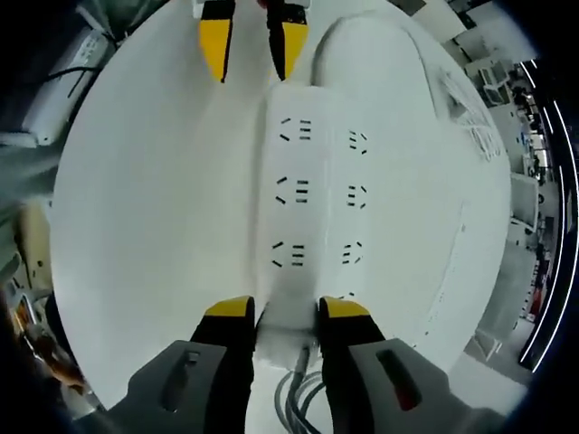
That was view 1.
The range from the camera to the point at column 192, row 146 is 13.7 centimetres.
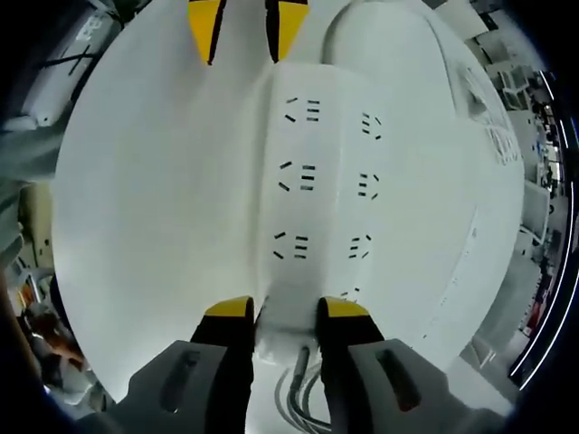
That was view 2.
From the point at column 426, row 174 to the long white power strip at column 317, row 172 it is 14.3 centimetres.
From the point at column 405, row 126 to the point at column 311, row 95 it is 11.5 centimetres.
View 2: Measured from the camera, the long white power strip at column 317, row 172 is 11.3 centimetres away.
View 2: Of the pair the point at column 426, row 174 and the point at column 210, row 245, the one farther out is the point at column 426, row 174.
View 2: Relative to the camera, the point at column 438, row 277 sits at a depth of 19.8 centimetres.
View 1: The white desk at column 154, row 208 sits 13.4 centimetres from the camera.
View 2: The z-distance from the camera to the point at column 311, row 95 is 10.5 centimetres.
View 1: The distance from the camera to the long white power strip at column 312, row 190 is 12.9 centimetres.
